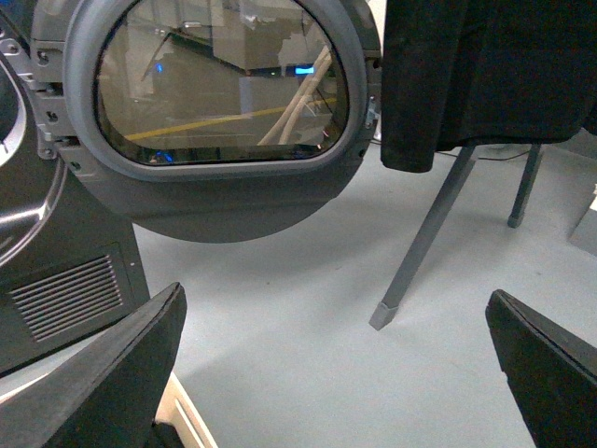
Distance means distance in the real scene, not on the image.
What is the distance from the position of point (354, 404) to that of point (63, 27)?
0.690 meters

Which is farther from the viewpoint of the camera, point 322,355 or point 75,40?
point 322,355

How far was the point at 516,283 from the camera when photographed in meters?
1.009

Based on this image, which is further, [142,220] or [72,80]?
[142,220]

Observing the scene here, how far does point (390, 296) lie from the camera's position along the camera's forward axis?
82.7 cm

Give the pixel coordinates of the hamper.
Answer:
(189, 423)

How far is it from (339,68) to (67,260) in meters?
0.513

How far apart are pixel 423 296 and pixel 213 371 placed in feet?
1.741

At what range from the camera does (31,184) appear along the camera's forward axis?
51.0 cm

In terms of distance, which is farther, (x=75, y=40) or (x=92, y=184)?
(x=92, y=184)

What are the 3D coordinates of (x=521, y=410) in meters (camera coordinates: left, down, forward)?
(-0.052, 0.042, 0.085)

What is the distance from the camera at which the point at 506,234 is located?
4.032 ft

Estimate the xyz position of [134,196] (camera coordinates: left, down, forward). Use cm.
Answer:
(22.7, -4.6, 51.5)

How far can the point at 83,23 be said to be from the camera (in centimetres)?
38.4

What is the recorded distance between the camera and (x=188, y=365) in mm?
705

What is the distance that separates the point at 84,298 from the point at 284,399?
396mm

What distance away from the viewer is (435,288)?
37.26 inches

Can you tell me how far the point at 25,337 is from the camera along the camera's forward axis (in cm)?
62.3
